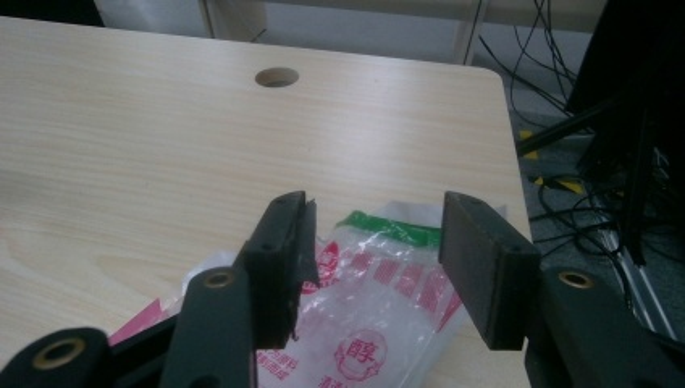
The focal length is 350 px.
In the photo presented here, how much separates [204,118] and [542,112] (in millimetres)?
1670

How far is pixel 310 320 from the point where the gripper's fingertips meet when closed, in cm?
6.0

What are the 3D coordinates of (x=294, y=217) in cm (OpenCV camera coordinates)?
(-1.1, 0.6, 8.5)

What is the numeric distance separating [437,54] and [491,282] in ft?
7.304

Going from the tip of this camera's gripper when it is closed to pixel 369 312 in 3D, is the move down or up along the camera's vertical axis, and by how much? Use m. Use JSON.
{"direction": "down", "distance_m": 0.042}

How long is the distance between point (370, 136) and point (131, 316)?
0.229 meters

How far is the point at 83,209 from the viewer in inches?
10.17

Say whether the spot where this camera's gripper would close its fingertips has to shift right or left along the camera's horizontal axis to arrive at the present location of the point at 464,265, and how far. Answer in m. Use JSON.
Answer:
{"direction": "right", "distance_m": 0.021}

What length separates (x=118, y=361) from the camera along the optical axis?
0.060m

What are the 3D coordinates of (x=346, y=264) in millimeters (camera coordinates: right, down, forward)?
(2, 33, 164)

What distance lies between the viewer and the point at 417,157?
1.000 feet

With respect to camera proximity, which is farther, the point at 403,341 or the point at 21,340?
the point at 21,340

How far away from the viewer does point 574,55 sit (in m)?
1.423

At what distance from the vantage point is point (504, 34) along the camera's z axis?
1.814 m

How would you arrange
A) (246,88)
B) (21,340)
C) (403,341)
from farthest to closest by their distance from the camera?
1. (246,88)
2. (21,340)
3. (403,341)

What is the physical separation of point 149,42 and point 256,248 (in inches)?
20.36

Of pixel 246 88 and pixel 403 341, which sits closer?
pixel 403 341

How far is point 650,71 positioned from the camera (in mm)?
946

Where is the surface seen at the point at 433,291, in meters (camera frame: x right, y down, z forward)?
(0.037, 0.039, 0.141)

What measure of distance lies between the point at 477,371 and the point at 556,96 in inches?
72.74

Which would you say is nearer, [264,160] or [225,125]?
[264,160]

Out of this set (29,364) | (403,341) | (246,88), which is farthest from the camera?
(246,88)

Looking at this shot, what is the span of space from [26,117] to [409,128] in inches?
14.80

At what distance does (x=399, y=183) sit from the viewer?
0.924 feet

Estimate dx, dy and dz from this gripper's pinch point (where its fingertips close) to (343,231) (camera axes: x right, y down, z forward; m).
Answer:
(-0.008, 0.013, 0.066)

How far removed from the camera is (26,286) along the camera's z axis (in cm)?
21.4

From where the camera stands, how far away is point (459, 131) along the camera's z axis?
33.3cm
